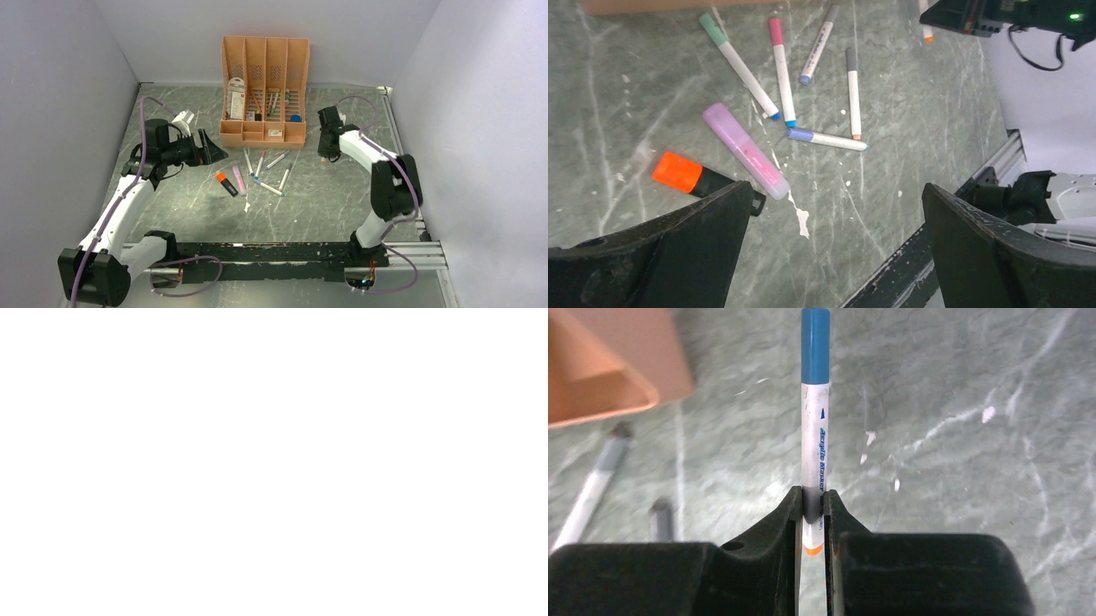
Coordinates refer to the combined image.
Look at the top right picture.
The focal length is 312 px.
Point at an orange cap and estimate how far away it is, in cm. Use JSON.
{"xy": [677, 172], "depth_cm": 26.7}
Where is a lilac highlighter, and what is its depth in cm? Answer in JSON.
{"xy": [745, 151], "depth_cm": 30.7}
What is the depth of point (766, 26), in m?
0.348
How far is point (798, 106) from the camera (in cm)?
37.0
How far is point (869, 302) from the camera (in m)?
0.425
